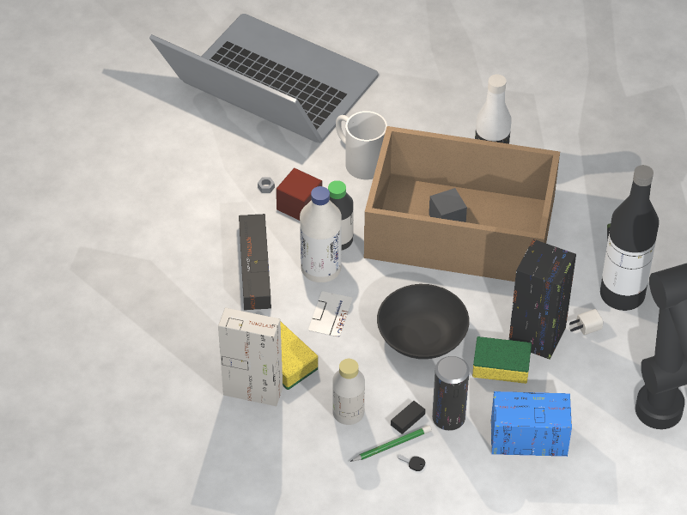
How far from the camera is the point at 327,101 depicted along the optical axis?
3.592 m

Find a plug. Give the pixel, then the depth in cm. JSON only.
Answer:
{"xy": [588, 322], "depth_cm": 324.9}

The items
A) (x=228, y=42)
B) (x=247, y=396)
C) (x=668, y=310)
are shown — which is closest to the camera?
(x=668, y=310)

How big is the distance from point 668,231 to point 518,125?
0.350m

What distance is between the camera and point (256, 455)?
10.212 feet

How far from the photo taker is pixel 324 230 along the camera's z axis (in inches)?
127.41

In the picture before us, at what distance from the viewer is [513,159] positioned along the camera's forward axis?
338.9cm

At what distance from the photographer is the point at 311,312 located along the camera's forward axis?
10.812 ft

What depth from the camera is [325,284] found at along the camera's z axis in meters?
3.334

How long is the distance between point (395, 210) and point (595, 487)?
2.108 feet

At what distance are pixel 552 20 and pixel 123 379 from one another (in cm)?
113.1

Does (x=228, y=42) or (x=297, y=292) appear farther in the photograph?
(x=228, y=42)

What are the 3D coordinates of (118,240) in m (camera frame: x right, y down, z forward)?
(-0.385, -0.029, 3.396)

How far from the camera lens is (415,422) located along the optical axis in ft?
10.338

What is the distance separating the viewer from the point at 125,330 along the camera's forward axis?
10.734 feet

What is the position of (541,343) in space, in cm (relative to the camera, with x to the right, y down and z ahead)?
(32.1, 14.0, 321.3)

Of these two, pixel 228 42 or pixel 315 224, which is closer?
pixel 315 224

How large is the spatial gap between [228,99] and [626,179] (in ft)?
2.387

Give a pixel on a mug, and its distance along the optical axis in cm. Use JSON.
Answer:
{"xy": [362, 142], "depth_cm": 341.3}
